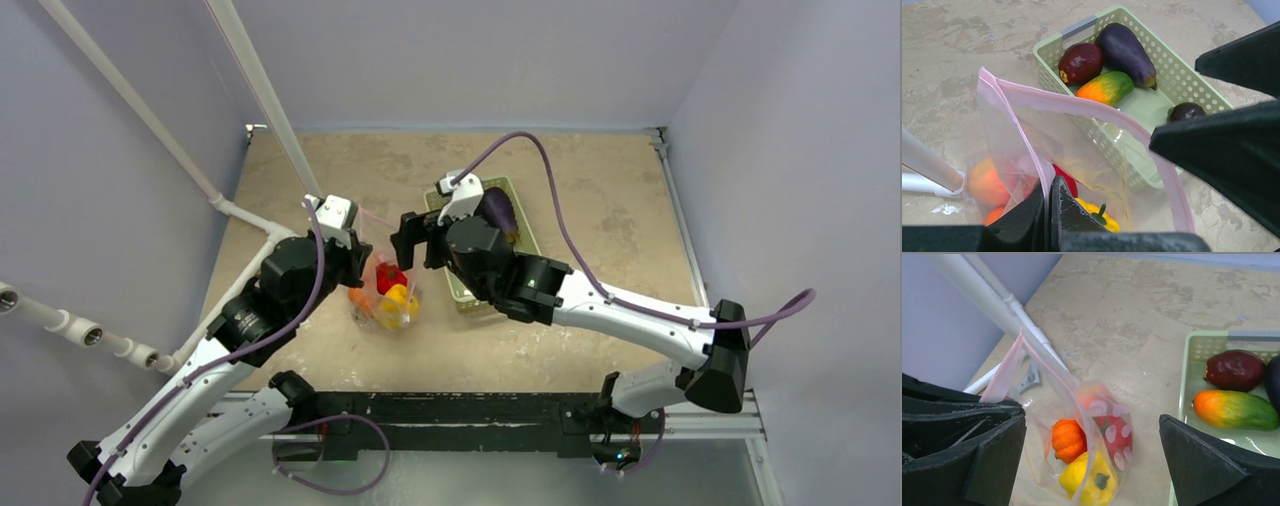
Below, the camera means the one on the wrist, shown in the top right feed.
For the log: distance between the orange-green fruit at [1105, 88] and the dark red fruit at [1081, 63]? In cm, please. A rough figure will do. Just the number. 6
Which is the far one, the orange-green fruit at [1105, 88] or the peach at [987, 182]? orange-green fruit
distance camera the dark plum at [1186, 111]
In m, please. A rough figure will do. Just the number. 0.42
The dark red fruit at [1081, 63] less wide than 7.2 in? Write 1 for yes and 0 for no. 1
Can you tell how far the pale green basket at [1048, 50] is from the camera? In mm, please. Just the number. 426
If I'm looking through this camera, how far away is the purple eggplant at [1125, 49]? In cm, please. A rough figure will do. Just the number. 45
